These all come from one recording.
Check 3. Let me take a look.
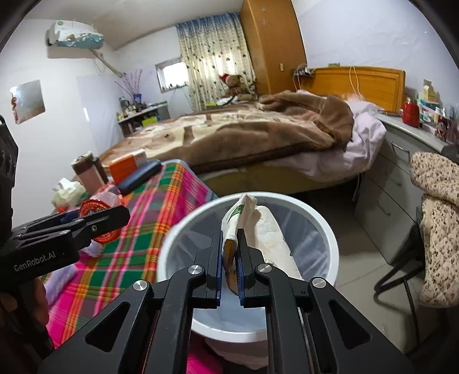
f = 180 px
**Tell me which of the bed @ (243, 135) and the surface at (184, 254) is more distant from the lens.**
The bed @ (243, 135) is the more distant one.

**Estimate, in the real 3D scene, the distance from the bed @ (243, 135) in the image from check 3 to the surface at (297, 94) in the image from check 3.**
Roughly 71.4 cm.

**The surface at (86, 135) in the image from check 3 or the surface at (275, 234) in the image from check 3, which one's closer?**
The surface at (275, 234) in the image from check 3 is closest.

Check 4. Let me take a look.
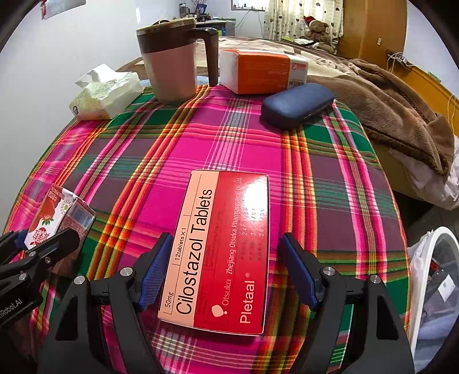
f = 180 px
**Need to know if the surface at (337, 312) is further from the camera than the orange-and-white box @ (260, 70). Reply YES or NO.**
NO.

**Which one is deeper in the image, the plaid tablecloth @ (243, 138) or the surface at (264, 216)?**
It would be the plaid tablecloth @ (243, 138).

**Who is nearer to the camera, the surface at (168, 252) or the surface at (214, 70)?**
The nearer one is the surface at (168, 252).

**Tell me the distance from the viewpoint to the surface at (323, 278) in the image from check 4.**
Roughly 6.6 cm from the viewpoint.

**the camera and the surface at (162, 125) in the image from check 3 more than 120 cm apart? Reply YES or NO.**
YES.

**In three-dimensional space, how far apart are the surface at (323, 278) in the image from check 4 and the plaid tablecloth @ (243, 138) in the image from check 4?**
That's roughly 15.4 cm.

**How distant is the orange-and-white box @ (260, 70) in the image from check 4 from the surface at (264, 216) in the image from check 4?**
They're about 21.1 cm apart.

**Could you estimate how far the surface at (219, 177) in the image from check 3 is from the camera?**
Roughly 69.0 cm.

